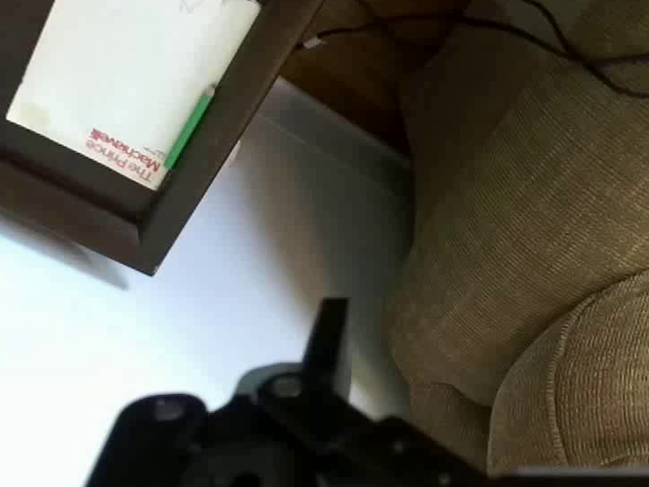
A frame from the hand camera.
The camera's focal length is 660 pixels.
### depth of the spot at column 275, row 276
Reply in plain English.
That's 77.8 cm.

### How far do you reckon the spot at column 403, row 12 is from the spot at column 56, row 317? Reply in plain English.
About 81.2 cm.

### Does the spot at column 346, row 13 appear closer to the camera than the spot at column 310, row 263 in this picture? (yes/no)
no

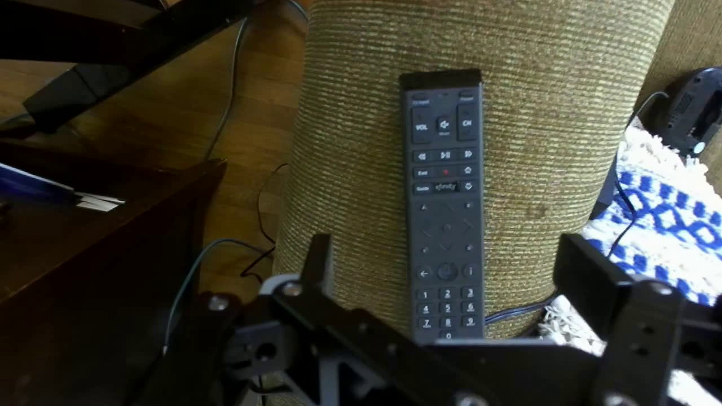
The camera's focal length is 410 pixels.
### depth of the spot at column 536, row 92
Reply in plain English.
That's 24.2 cm.

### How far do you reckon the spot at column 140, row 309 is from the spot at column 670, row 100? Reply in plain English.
About 79.0 cm.

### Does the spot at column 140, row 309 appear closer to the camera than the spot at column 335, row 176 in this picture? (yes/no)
no

